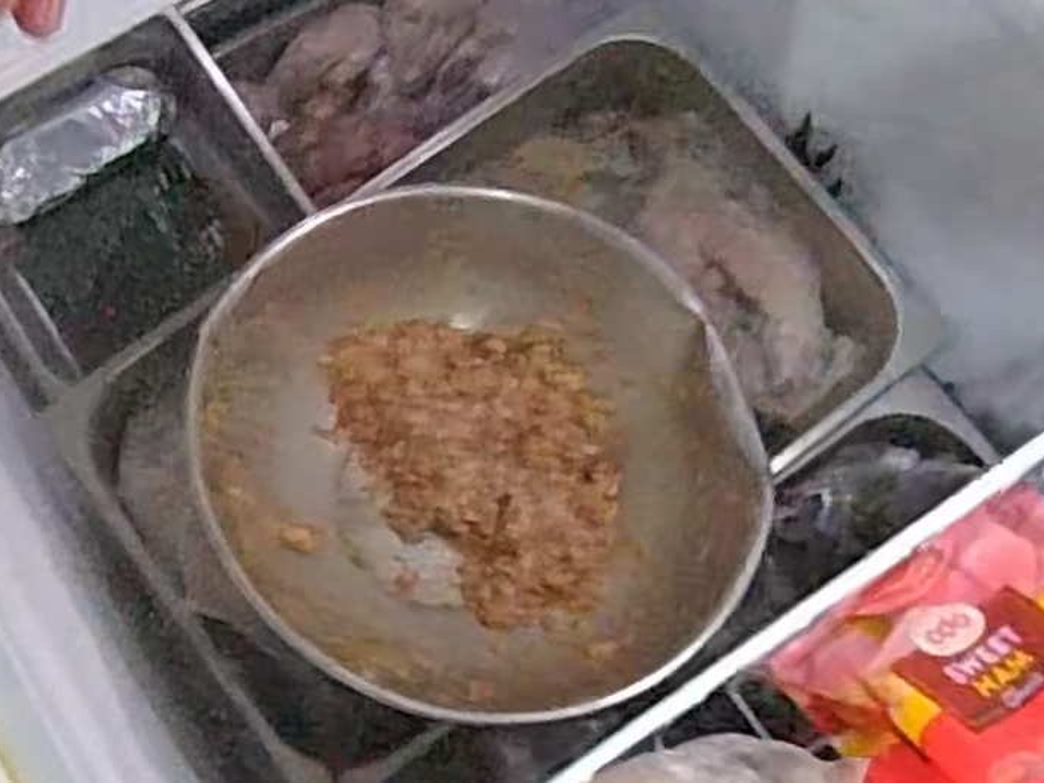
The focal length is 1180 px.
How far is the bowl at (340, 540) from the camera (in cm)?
71.8
